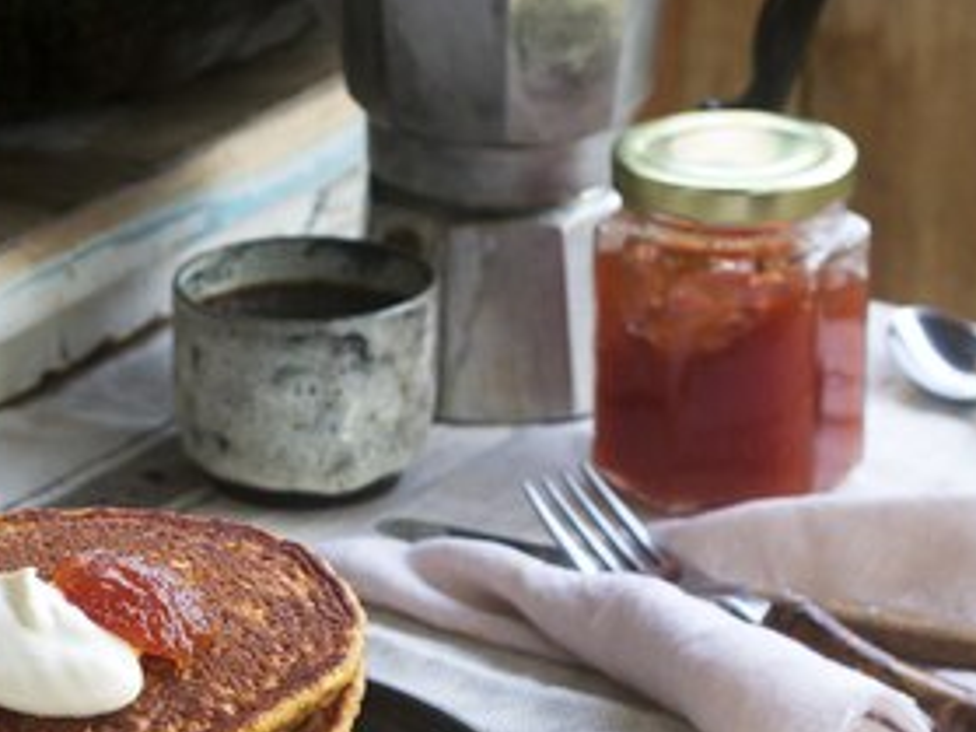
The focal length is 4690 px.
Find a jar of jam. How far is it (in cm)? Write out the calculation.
Position in the image: (732, 309)
Endpoints: (718, 502), (743, 110)
Size in pixels = √((743 − 718)² + (502 − 110)²) = 393 px
Real size ≈ 10.7 cm
Depth = focal length × real size ÷ size in pixels = 4690 × 10.7 ÷ 393 = 127.7 cm
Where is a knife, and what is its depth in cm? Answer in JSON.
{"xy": [925, 639], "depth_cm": 119.1}
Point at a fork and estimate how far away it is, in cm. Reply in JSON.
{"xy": [827, 635], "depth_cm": 118.2}
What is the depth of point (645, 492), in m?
1.303
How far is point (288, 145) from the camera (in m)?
1.502
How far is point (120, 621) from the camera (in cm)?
102.8
